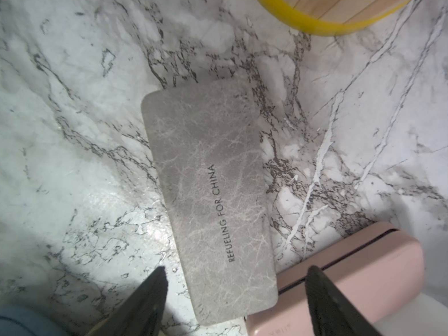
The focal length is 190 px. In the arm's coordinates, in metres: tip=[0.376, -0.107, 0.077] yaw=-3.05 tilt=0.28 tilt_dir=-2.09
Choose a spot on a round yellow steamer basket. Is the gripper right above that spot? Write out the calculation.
Round yellow steamer basket: pixel (331, 21)
Going straight down, the gripper lands at: (223, 234)
Gap right in the picture ~ 0.074 m
Gap up in the picture ~ 0.128 m
Picture right, in the arm's axes = (cos(yaw), sin(yaw)) = (cos(-3.05), sin(-3.05)) = (-0.996, -0.091)
Picture up, in the arm's axes = (-sin(yaw), cos(yaw)) = (0.091, -0.996)
Move = gap right * picture right + gap up * picture up = 0.074 * (-0.996, -0.091) + 0.128 * (0.091, -0.996) = (-0.062, -0.134) m
New position = tip + move = (0.376, -0.107) + (-0.062, -0.134) = (0.314, -0.241) m
Length of the move = sqrt((-0.062)**2 + (-0.134)**2) = 0.148 m
Lined up (within 0.02 m)? 0.148 >= 0.02, so no
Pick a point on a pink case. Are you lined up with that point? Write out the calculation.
Pink case: pixel (368, 260)
Going straight down, the gripper lands at: (223, 234)
Gap right in the picture ~ 0.121 m
Gap up in the picture ~ -0.036 m
Picture right, in the arm's axes = (cos(yaw), sin(yaw)) = (cos(-3.05), sin(-3.05)) = (-0.996, -0.091)
Picture up, in the arm's axes = (-sin(yaw), cos(yaw)) = (0.091, -0.996)
Move = gap right * picture right + gap up * picture up = 0.121 * (-0.996, -0.091) + (-0.036) * (0.091, -0.996) = (-0.124, 0.025) m
New position = tip + move = (0.376, -0.107) + (-0.124, 0.025) = (0.252, -0.082) m
Length of the move = sqrt((-0.124)**2 + 0.025**2) = 0.126 m
Lined up (within 0.02 m)? 0.126 >= 0.02, so no
